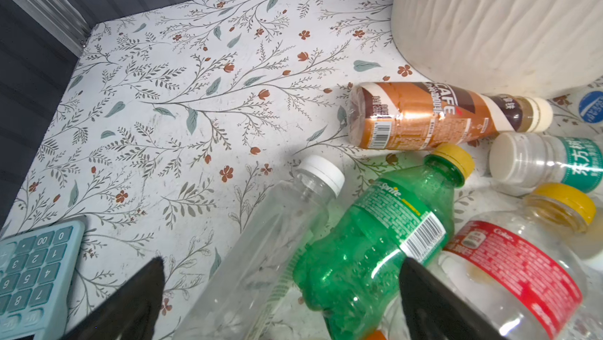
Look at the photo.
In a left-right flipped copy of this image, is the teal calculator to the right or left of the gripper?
Right.
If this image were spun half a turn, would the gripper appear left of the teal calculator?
Yes.
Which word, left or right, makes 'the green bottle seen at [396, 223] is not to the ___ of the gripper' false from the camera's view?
Right.
